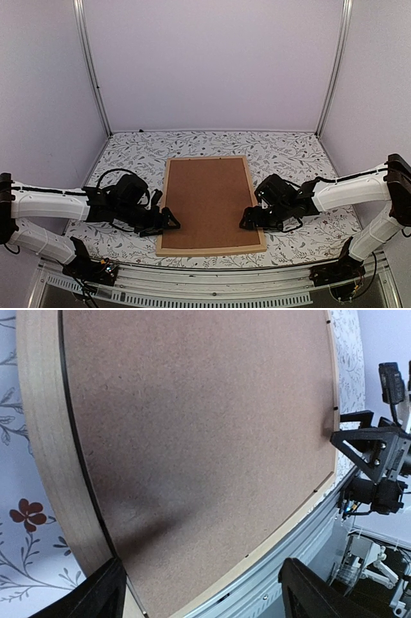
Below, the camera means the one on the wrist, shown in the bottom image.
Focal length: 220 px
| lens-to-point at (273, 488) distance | 7 in |
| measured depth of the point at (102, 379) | 3 in |
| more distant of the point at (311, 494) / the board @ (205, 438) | The point at (311, 494) |
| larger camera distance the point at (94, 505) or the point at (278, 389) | The point at (278, 389) |
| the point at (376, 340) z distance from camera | 18 in |
